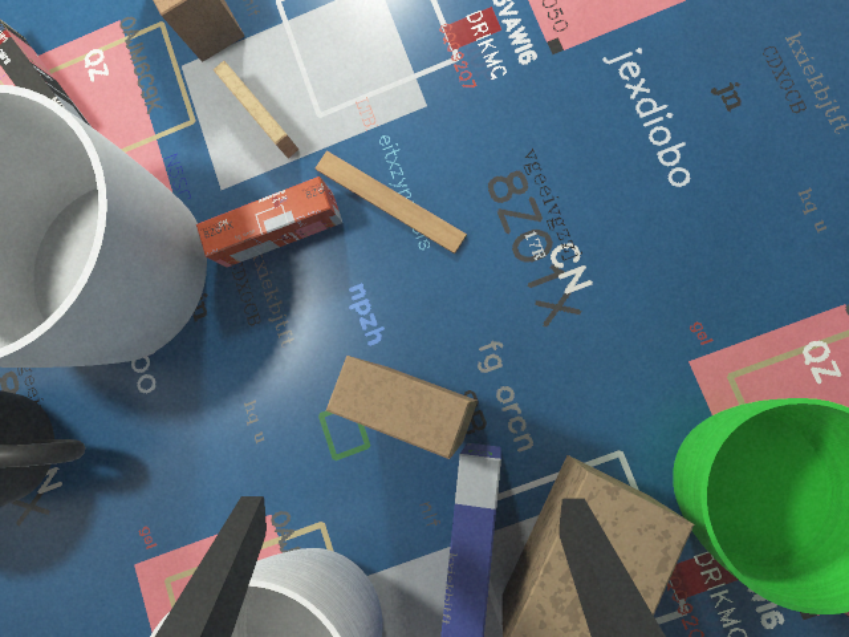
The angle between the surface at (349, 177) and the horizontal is 0°.
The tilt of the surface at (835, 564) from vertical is 5°.
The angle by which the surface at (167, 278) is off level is 86°.
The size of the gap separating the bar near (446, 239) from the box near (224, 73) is 16 millimeters.
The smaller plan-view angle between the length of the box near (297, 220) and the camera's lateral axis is 19°.
